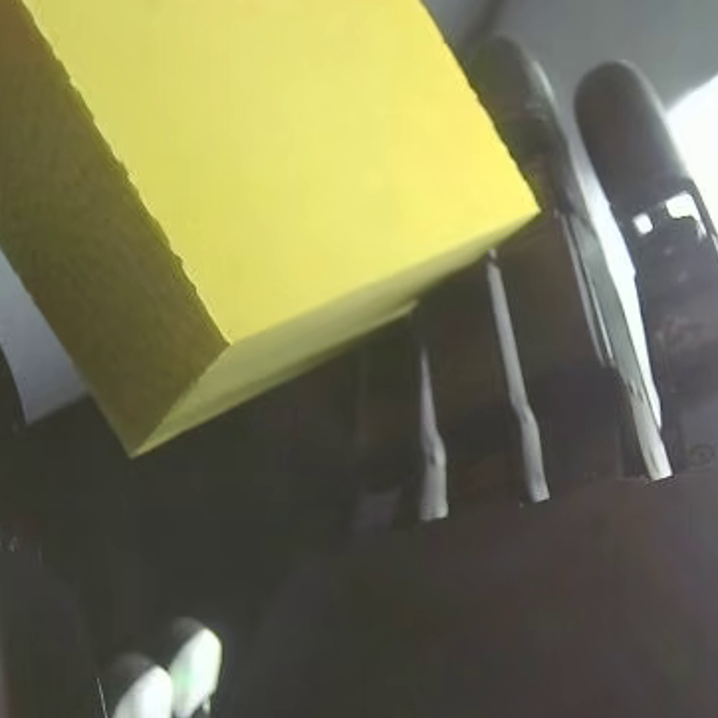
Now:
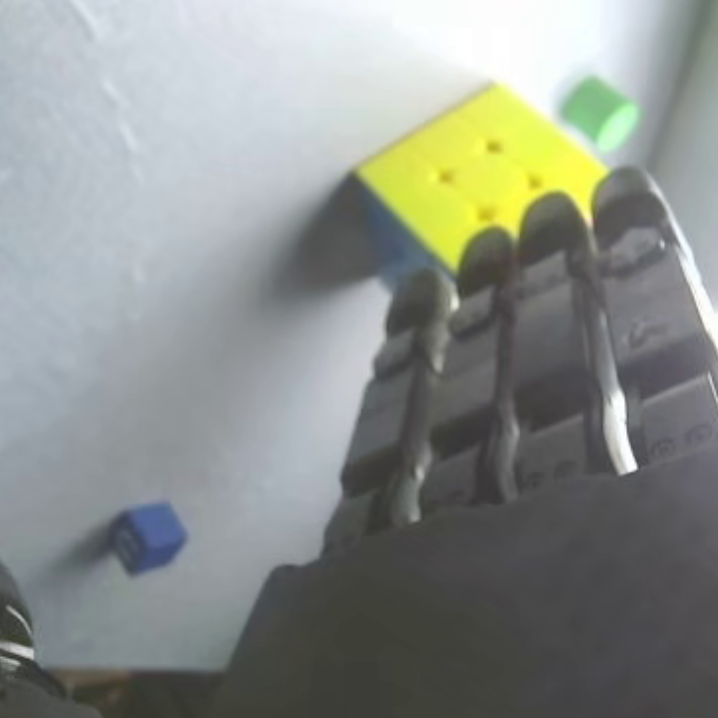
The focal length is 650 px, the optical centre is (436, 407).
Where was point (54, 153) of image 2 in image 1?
out of view
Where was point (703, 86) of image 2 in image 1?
out of view
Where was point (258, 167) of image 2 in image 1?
out of view
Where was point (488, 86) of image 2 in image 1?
out of view
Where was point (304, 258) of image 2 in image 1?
out of view
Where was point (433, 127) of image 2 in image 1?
out of view
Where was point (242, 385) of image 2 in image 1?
out of view
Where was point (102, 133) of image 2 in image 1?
out of view
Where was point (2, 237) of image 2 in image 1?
out of view
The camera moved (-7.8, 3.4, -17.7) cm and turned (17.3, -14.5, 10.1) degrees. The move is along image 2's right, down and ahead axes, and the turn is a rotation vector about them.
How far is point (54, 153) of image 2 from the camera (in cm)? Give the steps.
Match in image 1: out of view, so can't triangulate
Depth ~ 21.7 cm
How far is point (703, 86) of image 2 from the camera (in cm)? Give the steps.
Match in image 1: out of view, so can't triangulate
Depth ~ 45.1 cm
